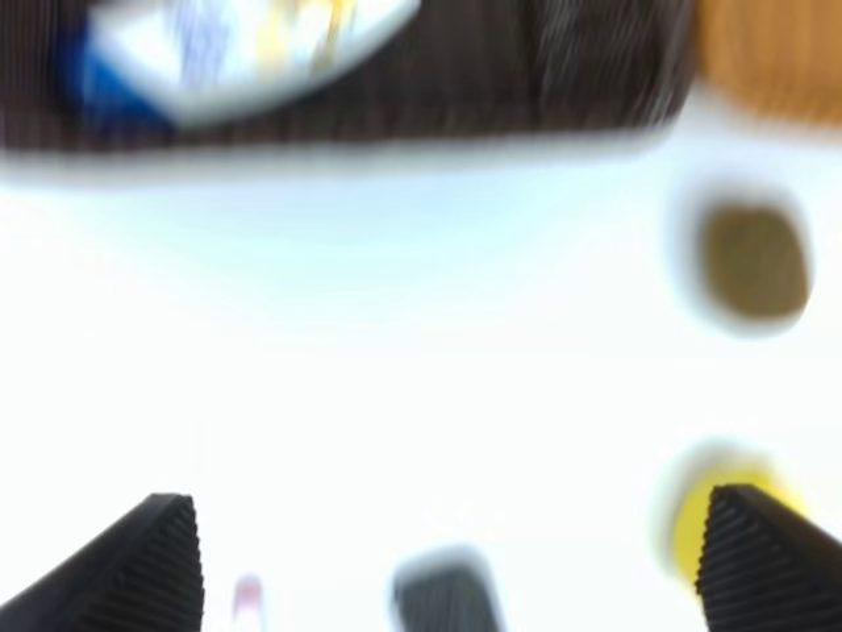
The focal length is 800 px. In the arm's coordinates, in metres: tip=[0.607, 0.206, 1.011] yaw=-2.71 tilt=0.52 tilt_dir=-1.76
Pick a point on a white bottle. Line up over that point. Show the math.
White bottle: pixel (237, 40)
Going straight down, the gripper lands at: (255, 389)
Offset right in the picture ~ -0.010 m
Offset up in the picture ~ 0.152 m
Picture right, in the arm's axes = (cos(yaw), sin(yaw)) = (cos(-2.71), sin(-2.71)) = (-0.908, -0.418)
Picture up, in the arm's axes = (-sin(yaw), cos(yaw)) = (0.418, -0.908)
Move = offset right * picture right + offset up * picture up = -0.010 * (-0.908, -0.418) + 0.152 * (0.418, -0.908) = (0.073, -0.134) m
Target = tip + move = (0.607, 0.206) + (0.073, -0.134) = (0.680, 0.072) m
Length of the move = sqrt(0.073**2 + (-0.134)**2) = 0.153 m
Lined up to begin with (within 0.02 m)? 0.153 >= 0.02, so no
